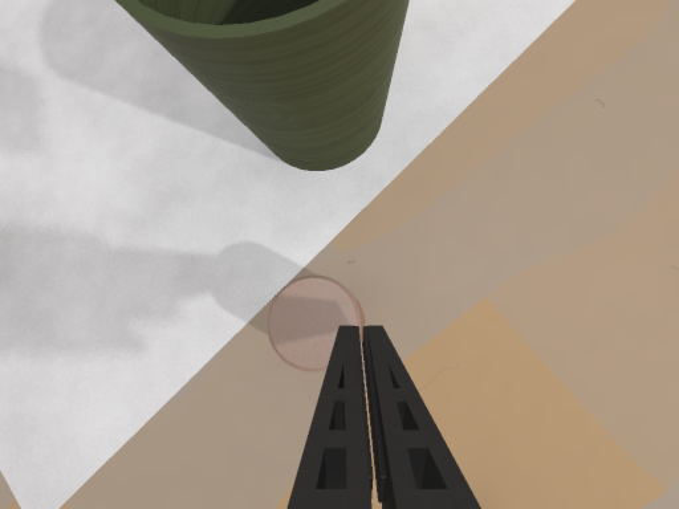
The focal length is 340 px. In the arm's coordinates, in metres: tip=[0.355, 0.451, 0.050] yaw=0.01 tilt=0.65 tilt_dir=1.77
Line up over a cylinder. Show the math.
Cylinder: pixel (310, 320)
Going straight down, the gripper lands at: (367, 334)
Error right in the image ≈ -0.016 m
Error up in the image ≈ 0.004 m
Image right, in the arm's axes = (cos(yaw), sin(yaw)) = (cos(0.01), sin(0.01)) = (1.000, 0.010)
Image up, in the arm's axes = (-sin(yaw), cos(yaw)) = (-0.010, 1.000)
Move = error right × image right + error up × image up = -0.016 × (1.000, 0.010) + 0.004 × (-0.010, 1.000) = (-0.016, 0.004) m
Target = tip + move = (0.355, 0.451) + (-0.016, 0.004) = (0.339, 0.455) m
Distance to move = √((-0.016)² + 0.004²) = 0.016 m
Lined up already (within 0.02 m)? 0.016 < 0.02, so yes
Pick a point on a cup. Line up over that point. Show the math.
Cup: pixel (288, 66)
Going straight down, the gripper lands at: (367, 334)
Error right in the image ≈ -0.013 m
Error up in the image ≈ 0.056 m
Image right, in the arm's axes = (cos(yaw), sin(yaw)) = (cos(0.01), sin(0.01)) = (1.000, 0.010)
Image up, in the arm's axes = (-sin(yaw), cos(yaw)) = (-0.010, 1.000)
Move = error right × image right + error up × image up = -0.013 × (1.000, 0.010) + 0.056 × (-0.010, 1.000) = (-0.014, 0.056) m
Target = tip + move = (0.355, 0.451) + (-0.014, 0.056) = (0.341, 0.507) m
Distance to move = √((-0.014)² + 0.056²) = 0.058 m
Lined up already (within 0.02 m)? 0.058 ≥ 0.02, so no
